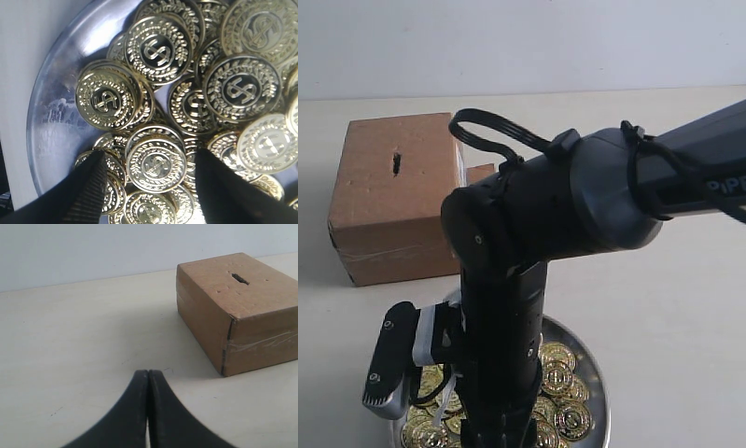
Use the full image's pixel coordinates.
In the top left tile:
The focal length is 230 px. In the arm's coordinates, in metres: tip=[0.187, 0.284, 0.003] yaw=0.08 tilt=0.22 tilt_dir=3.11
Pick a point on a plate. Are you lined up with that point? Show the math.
Plate: at (60, 117)
Spot straight below the gripper: (154, 158)
Error right in the image ≈ -0.056 m
Error up in the image ≈ 0.018 m
Image right, in the arm's axes = (cos(yaw), sin(yaw)) = (cos(0.08), sin(0.08)) = (0.997, 0.080)
Image up, in the arm's axes = (-sin(yaw), cos(yaw)) = (-0.080, 0.997)
Move = error right × image right + error up × image up = -0.056 × (0.997, 0.080) + 0.018 × (-0.080, 0.997) = (-0.057, 0.013) m
Target = tip + move = (0.187, 0.284) + (-0.057, 0.013) = (0.130, 0.297) m
Length of the move = √((-0.057)² + 0.013²) = 0.058 m
Lined up (within 0.02 m)? 0.058 ≥ 0.02, so no
